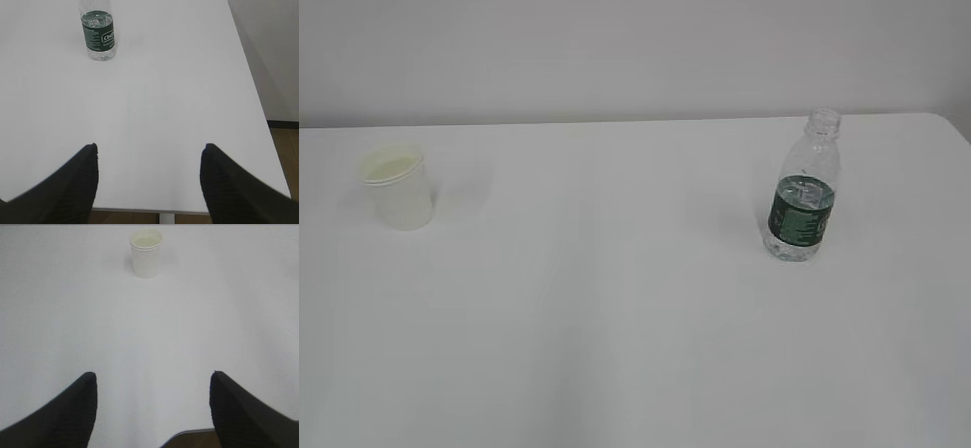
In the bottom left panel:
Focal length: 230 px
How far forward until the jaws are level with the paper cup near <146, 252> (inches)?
Roughly 15.4 in.
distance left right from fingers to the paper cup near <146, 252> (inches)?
Around 0.4 in to the left.
